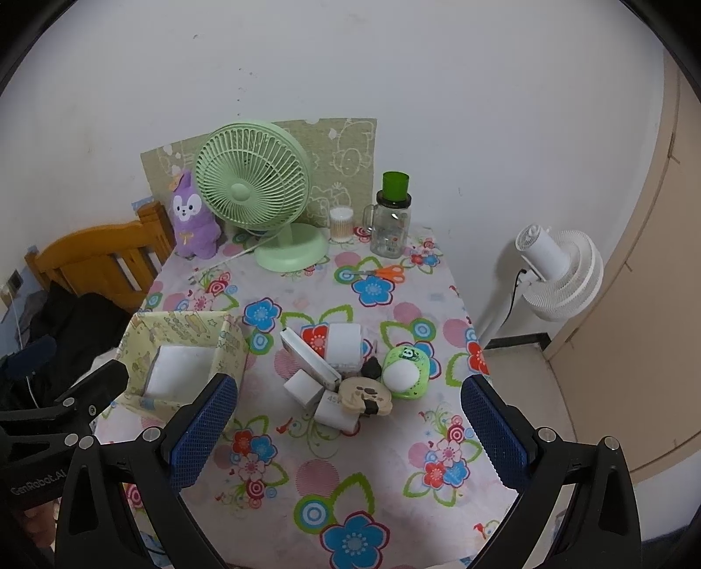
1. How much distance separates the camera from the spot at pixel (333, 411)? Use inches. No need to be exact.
13 inches or so.
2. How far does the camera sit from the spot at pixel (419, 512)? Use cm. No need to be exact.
Around 26 centimetres.
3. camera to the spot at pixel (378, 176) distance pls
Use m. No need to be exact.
Maybe 0.60 metres.
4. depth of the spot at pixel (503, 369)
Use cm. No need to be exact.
118 centimetres or so.
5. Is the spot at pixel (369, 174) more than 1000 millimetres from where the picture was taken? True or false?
False.
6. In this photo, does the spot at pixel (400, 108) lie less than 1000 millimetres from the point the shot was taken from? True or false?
True.
